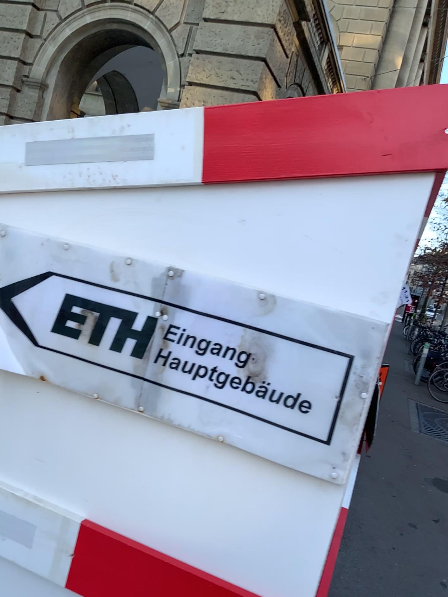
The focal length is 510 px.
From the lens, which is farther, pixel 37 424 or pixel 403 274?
pixel 37 424

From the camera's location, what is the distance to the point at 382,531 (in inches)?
150

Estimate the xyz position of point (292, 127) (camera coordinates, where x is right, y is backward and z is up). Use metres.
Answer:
(0.12, -0.92, 0.31)

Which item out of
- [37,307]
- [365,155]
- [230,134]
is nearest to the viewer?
[365,155]

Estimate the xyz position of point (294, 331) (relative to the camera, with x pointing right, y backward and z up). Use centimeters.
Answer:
(13, -90, -6)

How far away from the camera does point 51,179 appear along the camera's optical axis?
41.8 inches

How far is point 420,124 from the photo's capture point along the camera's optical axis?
2.83 feet

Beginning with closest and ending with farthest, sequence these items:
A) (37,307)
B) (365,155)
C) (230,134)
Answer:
(365,155)
(230,134)
(37,307)

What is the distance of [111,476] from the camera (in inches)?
41.5

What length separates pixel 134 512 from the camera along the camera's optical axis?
1036mm

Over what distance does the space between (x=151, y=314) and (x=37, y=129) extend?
1.58 feet

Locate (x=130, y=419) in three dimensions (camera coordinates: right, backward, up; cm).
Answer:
(-19, -104, -25)

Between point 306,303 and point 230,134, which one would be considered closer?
point 306,303

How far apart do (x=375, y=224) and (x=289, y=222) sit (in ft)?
0.51

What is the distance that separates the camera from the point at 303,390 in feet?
2.97

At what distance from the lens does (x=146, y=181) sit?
1009mm

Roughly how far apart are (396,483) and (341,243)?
4.47 meters

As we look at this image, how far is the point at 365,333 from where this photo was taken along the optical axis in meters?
0.87

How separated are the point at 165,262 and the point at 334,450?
471mm

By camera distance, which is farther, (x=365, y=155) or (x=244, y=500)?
(x=244, y=500)

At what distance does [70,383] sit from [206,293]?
1.15ft

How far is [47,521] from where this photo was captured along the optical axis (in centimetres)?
108

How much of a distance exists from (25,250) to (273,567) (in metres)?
0.81
